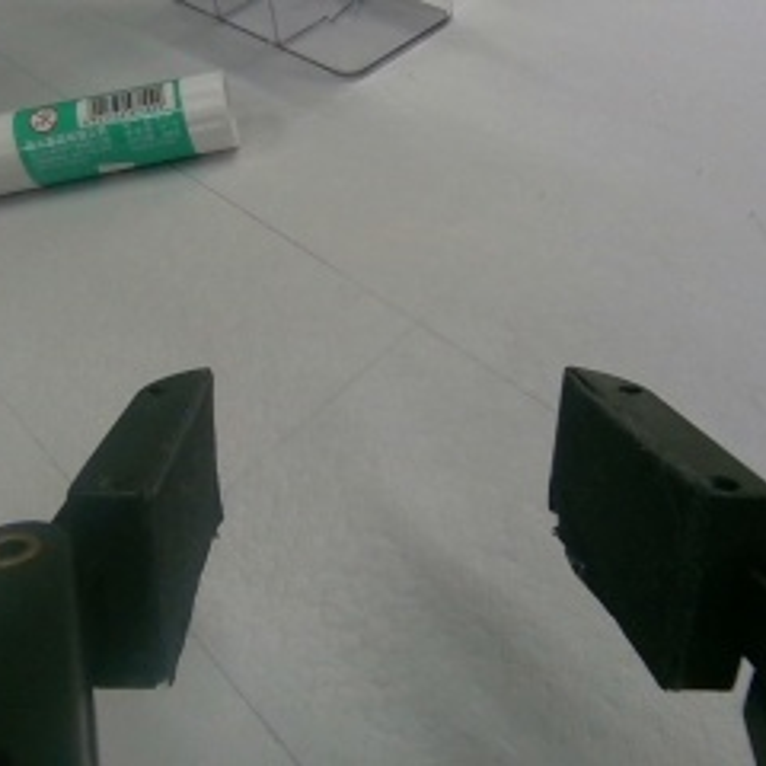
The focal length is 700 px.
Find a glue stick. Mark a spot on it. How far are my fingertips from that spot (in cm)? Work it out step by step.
Where the fingertips would meet: pixel (379, 422), depth ≈ 11.2 cm
Glue stick: pixel (49, 145), depth ≈ 22.6 cm
Forward = object depth - fingertip depth = 22.6 - 11.2 = 11.4 cm
Right of the fingertips ≈ -9.9 cm
Down from the fingertips ≈ -8.4 cm
Total distance = sqrt(forward^2 + right^2 + down^2) = sqrt(11.4^2 + (-9.9)^2 + (-8.4)^2) = 17.3 cm
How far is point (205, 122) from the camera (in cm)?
22.7
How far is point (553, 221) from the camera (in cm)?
20.1
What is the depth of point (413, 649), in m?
0.136
